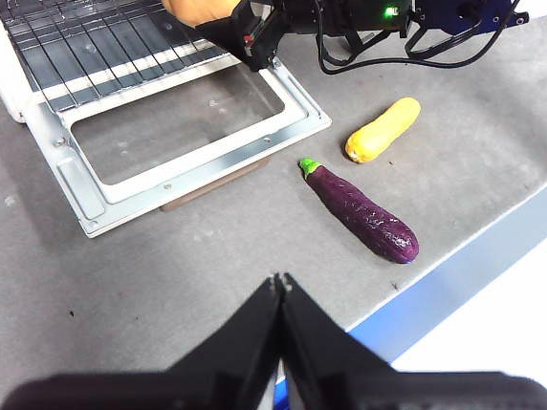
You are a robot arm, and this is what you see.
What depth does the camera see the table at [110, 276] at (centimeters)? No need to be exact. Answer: 42 centimeters.
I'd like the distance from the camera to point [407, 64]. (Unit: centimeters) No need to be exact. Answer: 63 centimeters.
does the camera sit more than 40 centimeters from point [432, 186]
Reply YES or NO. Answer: YES.
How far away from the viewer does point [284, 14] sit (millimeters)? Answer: 411 millimeters.
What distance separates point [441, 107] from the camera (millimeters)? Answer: 603 millimeters.
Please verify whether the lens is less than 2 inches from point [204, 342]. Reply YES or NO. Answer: NO.
